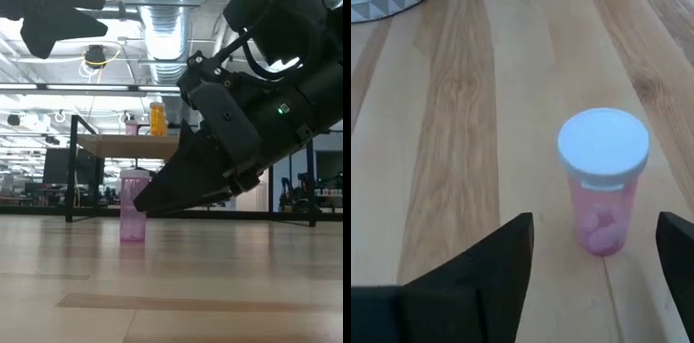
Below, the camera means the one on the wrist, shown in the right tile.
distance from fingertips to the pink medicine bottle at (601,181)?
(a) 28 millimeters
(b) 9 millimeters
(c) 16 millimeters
a
